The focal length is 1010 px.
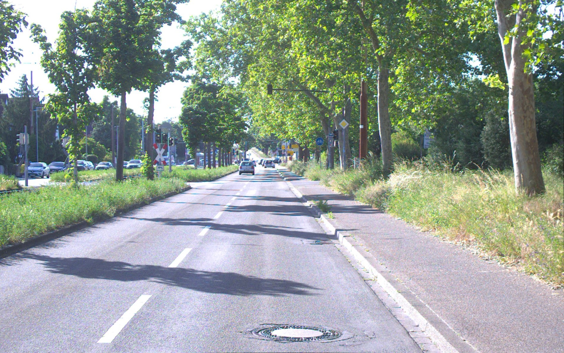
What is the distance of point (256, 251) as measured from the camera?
55.2 ft

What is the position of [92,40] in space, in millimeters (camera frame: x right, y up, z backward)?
(-5283, 3716, -28372)

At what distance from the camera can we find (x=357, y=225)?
73.8 ft

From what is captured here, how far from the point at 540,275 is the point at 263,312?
3.48 metres

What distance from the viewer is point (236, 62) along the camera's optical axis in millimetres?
56955

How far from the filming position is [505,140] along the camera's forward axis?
42.9 m

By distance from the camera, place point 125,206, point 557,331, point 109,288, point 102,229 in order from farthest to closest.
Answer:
point 125,206 → point 102,229 → point 109,288 → point 557,331

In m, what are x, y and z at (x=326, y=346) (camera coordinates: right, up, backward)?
(0.38, -1.42, -8.30)

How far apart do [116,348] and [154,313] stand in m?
1.89

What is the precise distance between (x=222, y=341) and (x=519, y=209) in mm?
8668

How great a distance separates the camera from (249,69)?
55.3 metres

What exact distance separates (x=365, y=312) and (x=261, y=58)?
47770 mm

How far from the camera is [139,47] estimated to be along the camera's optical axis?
36719 mm

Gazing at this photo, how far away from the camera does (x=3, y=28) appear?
1750cm

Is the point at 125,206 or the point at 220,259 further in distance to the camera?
the point at 125,206

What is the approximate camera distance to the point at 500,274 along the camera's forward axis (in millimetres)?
12565

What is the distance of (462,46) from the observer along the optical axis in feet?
105

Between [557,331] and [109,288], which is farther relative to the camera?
[109,288]

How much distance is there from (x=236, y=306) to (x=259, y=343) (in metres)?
2.23

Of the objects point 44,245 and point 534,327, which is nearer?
point 534,327

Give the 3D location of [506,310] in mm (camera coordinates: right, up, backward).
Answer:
(2201, -1322, -9779)

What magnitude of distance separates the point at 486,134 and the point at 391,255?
105 feet

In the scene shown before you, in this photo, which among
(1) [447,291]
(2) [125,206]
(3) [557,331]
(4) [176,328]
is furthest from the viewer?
(2) [125,206]
